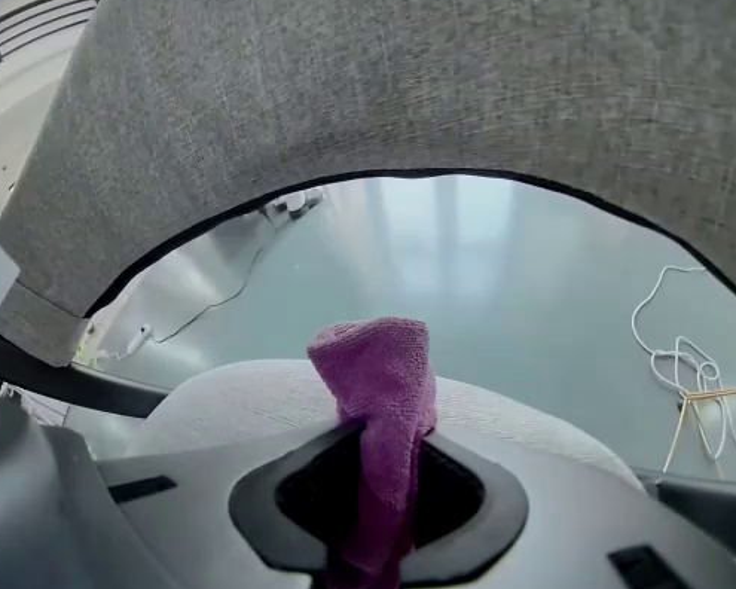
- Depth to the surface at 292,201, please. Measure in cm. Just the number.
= 134
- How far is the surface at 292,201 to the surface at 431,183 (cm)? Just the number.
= 85
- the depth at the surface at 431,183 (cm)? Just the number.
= 119
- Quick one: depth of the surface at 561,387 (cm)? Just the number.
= 39
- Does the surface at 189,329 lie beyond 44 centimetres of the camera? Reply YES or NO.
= YES
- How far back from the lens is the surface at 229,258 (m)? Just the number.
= 1.31
